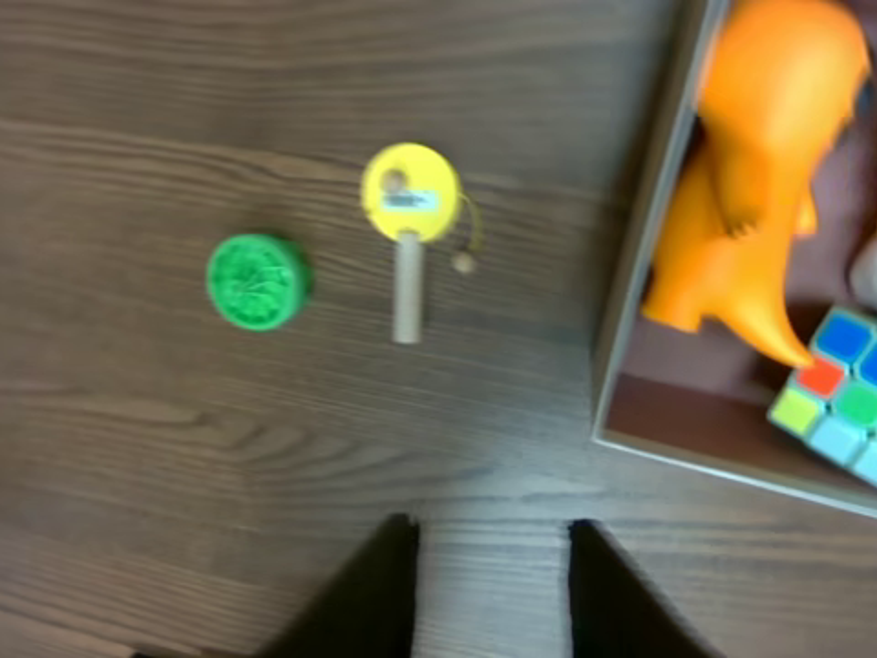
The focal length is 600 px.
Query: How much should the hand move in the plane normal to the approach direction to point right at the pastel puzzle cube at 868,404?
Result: right 15.4 cm, then down 6.2 cm
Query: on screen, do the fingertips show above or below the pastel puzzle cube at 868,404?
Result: below
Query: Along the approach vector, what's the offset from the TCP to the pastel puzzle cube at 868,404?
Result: 13.4 cm
